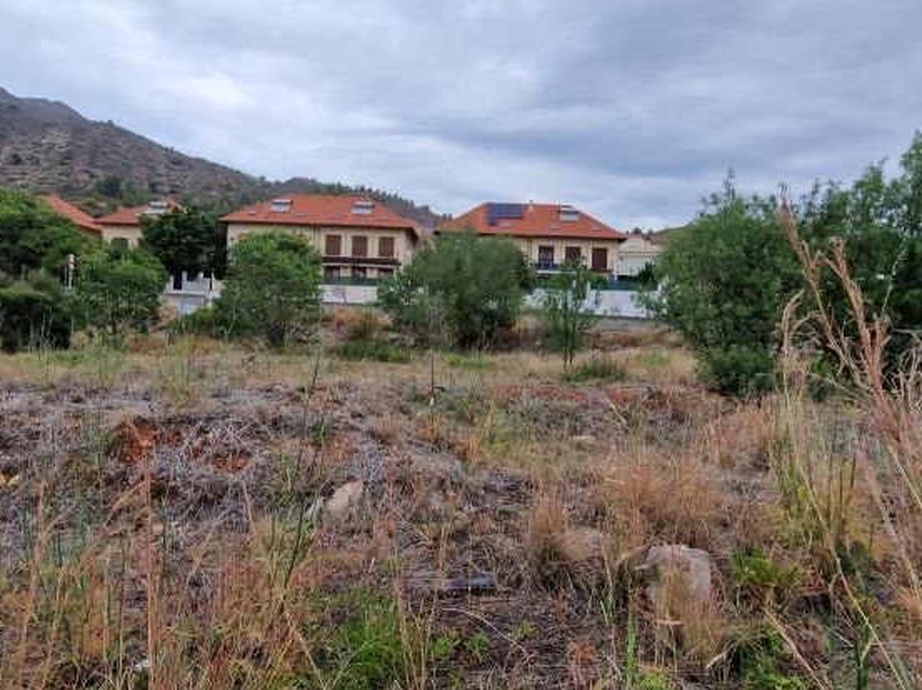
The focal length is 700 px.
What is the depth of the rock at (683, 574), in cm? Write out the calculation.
Edge pixels: (643, 566), (713, 566)
Real size ≈ 20.5 cm
Size in pixels = 713 - 643 = 70 px
Distance from the camera = focal length × real size / size in pixels = 700 × 20.5 / 70 = 205.0 cm
